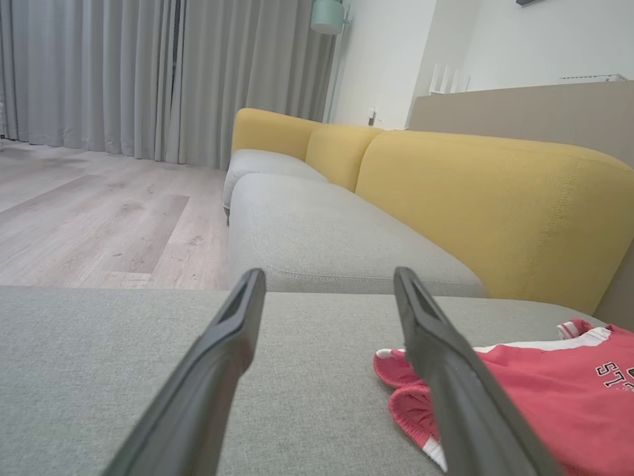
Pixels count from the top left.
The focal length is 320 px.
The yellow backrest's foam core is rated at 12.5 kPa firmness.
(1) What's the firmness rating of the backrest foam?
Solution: The backrest foam is rated at 12.5 kPa.
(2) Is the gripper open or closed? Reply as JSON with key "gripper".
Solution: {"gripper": "open"}
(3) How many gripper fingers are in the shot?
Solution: two
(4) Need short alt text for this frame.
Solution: Gripper over a grey and yellow sofa
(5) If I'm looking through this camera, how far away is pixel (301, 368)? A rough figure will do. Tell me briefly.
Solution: 278 mm or so.
